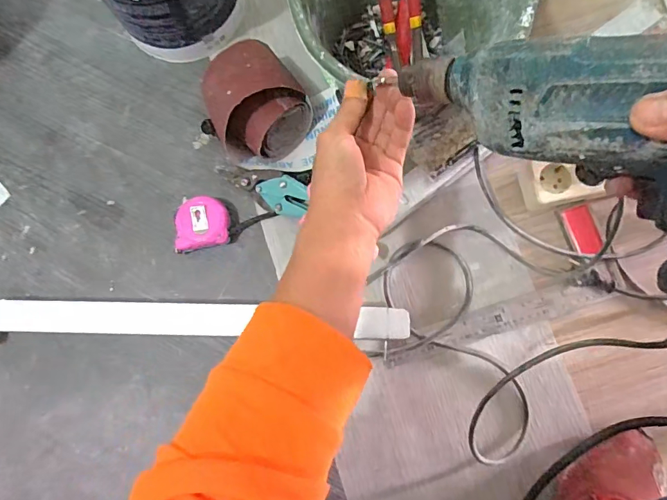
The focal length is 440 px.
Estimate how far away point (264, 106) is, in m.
0.500
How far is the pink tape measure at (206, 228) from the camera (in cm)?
56.7
